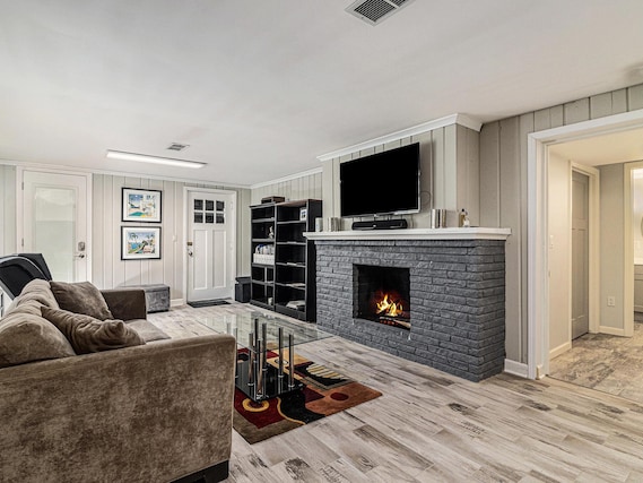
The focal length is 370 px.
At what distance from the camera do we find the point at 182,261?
6.76 m

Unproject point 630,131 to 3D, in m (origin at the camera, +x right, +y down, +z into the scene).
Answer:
(2.43, -0.86, 2.88)

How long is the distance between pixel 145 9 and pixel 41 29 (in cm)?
66

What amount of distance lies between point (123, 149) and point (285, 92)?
282cm

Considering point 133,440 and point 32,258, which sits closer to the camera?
point 133,440

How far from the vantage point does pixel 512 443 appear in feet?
7.05

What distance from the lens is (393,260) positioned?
378 centimetres

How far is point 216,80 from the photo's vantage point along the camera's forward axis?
263 cm

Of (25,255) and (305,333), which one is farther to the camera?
(25,255)

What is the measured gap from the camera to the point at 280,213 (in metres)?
6.21

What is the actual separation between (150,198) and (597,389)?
6496 millimetres

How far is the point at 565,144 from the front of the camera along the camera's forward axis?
3482 millimetres

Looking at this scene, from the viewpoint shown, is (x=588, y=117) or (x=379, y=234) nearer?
(x=588, y=117)

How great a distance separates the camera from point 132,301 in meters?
3.49

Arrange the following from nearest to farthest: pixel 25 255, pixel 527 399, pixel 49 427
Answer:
pixel 49 427, pixel 527 399, pixel 25 255

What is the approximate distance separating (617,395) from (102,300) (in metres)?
4.13

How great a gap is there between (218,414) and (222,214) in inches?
230

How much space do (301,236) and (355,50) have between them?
4.24 meters

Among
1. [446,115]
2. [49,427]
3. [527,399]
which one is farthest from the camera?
[446,115]

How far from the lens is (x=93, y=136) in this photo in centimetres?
401

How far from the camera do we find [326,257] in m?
4.72

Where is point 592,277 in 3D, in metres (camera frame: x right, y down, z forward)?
(3.48, 0.46, 4.69)

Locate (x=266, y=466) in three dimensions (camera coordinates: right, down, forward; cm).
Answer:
(-29, 119, 195)
